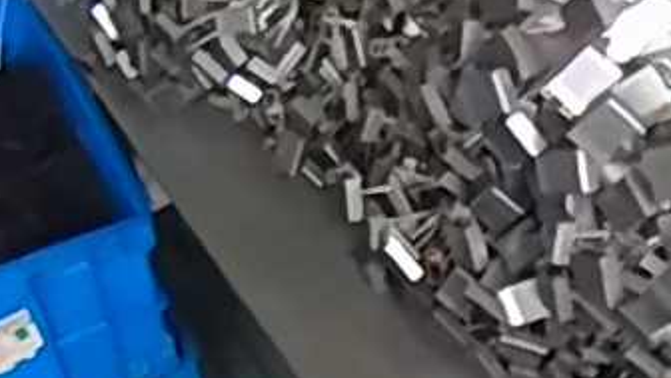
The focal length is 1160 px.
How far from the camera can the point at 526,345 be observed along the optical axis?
31.92 inches

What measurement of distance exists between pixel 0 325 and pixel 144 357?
0.21m

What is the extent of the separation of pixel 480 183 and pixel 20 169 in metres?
0.83

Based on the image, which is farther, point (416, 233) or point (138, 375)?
point (138, 375)

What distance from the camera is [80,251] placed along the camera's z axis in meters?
1.22

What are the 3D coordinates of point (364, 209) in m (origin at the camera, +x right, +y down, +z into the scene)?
(0.020, 0.015, 0.845)

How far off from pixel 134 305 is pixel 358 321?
495mm

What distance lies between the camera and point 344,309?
899mm

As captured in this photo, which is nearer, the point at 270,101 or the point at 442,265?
the point at 442,265

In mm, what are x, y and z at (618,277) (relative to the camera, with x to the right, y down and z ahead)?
(161, 51, 686)

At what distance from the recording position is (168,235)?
6.279 feet

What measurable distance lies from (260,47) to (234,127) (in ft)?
0.28

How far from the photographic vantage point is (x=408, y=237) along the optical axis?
2.799 ft

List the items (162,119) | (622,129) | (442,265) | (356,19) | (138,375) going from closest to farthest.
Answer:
(622,129) < (442,265) < (356,19) < (162,119) < (138,375)

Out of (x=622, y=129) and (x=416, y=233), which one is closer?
(x=622, y=129)

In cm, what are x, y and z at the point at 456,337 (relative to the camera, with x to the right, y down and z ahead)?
(8.2, 10.1, 80.2)

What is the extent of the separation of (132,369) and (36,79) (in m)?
0.40

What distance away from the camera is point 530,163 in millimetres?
702

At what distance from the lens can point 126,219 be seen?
48.75 inches

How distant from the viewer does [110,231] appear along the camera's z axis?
1.23m

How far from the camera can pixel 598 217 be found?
73.8 cm

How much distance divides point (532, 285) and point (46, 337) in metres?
0.69

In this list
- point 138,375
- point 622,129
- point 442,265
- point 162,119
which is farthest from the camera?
point 138,375
